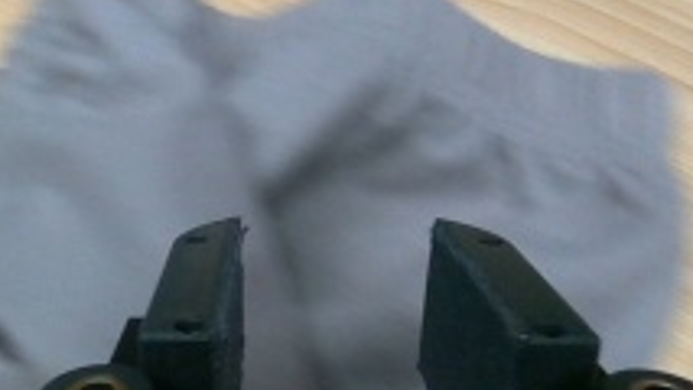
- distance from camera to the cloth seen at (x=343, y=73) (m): 0.210
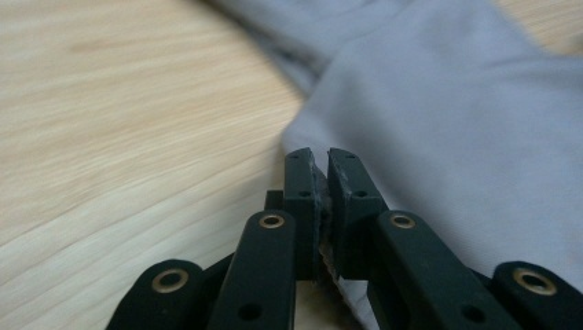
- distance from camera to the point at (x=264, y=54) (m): 0.172
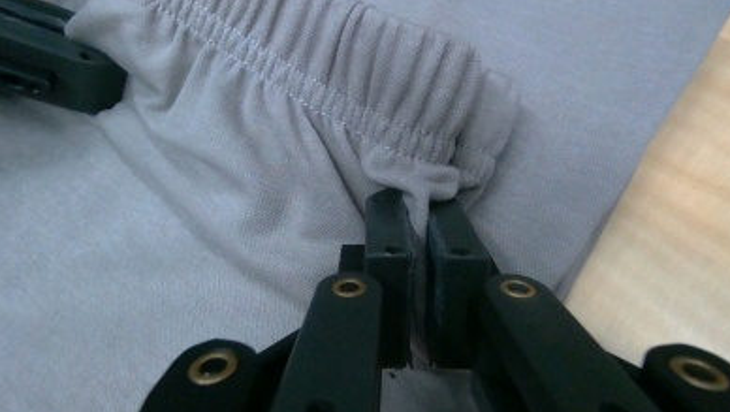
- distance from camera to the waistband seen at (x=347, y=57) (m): 0.097
